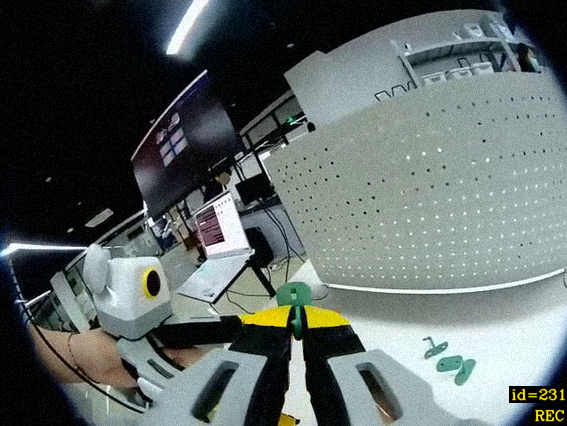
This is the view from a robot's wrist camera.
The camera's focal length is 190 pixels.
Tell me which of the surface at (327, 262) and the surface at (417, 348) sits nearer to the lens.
the surface at (417, 348)

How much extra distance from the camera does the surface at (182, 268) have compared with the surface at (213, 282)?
289.9 centimeters

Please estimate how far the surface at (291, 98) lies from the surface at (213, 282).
382.9 centimeters

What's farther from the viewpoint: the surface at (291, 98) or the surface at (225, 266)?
the surface at (291, 98)

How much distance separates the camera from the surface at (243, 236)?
66.3 centimeters

